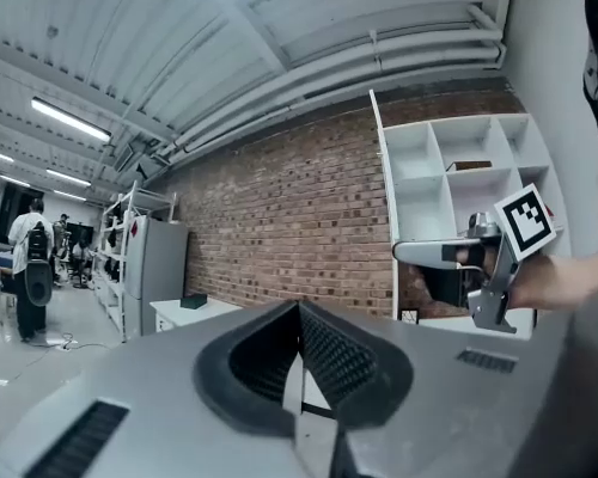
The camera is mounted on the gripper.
Operator: Figure out whether the spot at (225, 202) or the spot at (342, 136) is nearer the camera.
Robot: spot at (342, 136)
Operator: Say whether the spot at (177, 203) sits closer to the lens than the spot at (331, 95) does.
Robot: No
Operator: Measure the spot at (158, 129) to the spot at (230, 170), straight line. (in m)
Robot: 1.37
